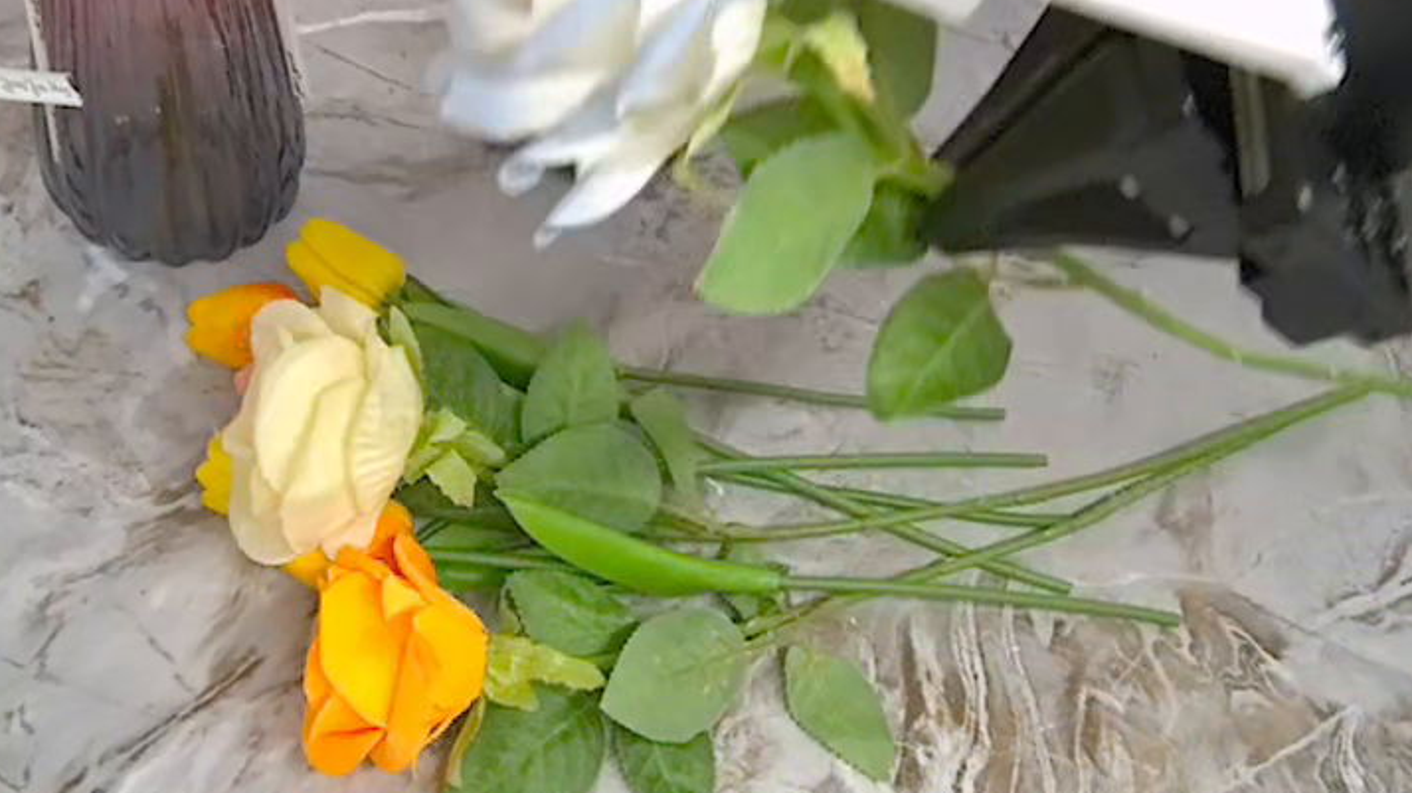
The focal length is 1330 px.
**Question:** Is there more horizontal room between the ribbon vase seen at (204,86) and the right edge of the photo than between it and the left edge?
[A] no
[B] yes
**Answer:** B

**Question:** Cropping away the half of the image without the orange bloom seen at (402,645), which half would be kept, right or left?
[A] left
[B] right
**Answer:** A

